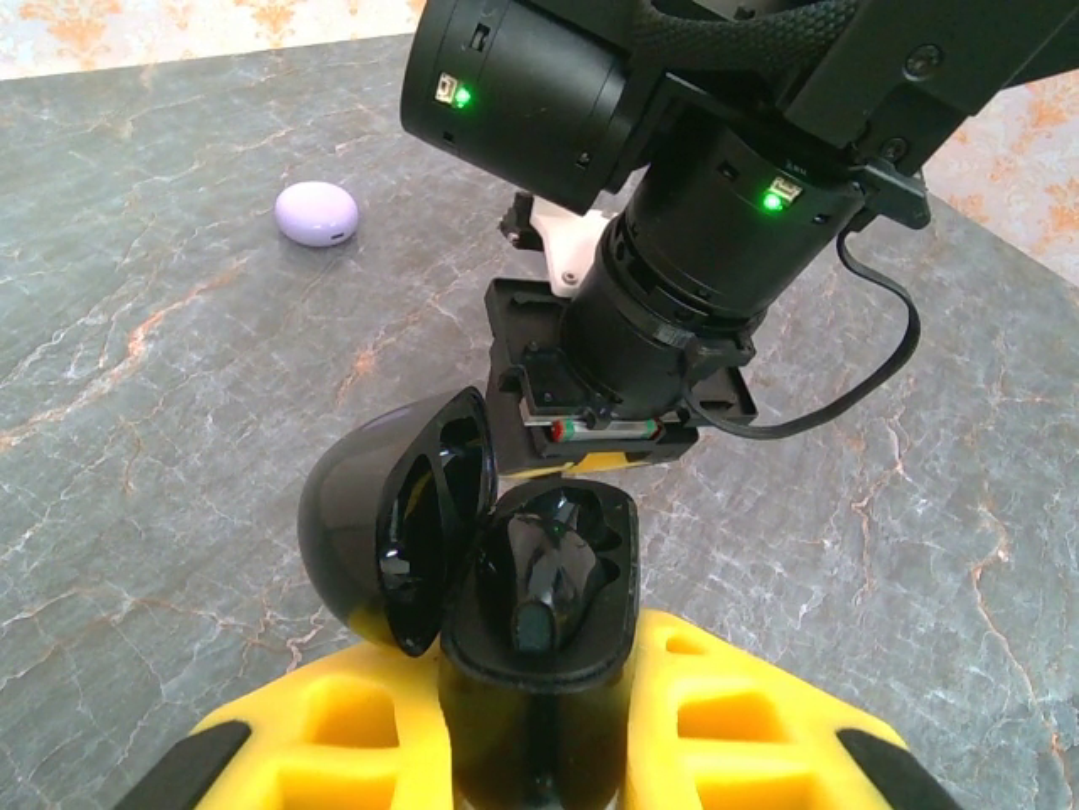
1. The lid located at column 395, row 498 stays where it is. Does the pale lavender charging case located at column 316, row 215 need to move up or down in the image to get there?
down
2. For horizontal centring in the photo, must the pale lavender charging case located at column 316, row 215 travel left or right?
right
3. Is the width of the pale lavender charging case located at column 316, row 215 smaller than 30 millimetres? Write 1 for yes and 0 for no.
0
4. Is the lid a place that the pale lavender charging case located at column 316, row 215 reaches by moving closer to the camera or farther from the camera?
closer
